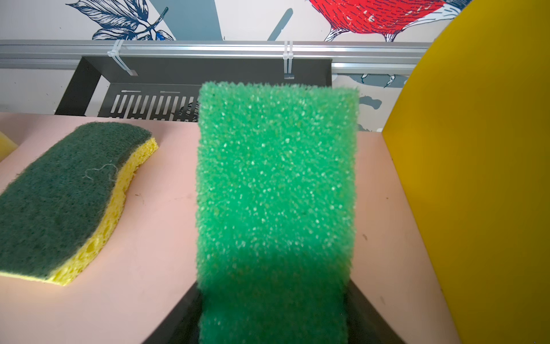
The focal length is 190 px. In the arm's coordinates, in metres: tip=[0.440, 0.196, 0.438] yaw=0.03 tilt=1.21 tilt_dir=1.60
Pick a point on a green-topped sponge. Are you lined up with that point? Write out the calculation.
Green-topped sponge: at (276, 176)
Where the gripper would land if lowered straight down: (274, 291)
Error right in the image ≈ 0.001 m
Error up in the image ≈ 0.020 m
Image right, in the arm's axes = (cos(yaw), sin(yaw)) = (cos(0.03), sin(0.03)) = (1.000, 0.030)
Image up, in the arm's axes = (-sin(yaw), cos(yaw)) = (-0.030, 1.000)
Move = error right * image right + error up * image up = 0.001 * (1.000, 0.030) + 0.020 * (-0.030, 1.000) = (0.000, 0.020) m
Goal = tip + move = (0.440, 0.196) + (0.000, 0.020) = (0.440, 0.216) m
Length of the move = sqrt(0.000^2 + 0.020^2) = 0.02000 m
Lined up (within 0.02 m)? 0.02000 >= 0.02, so no
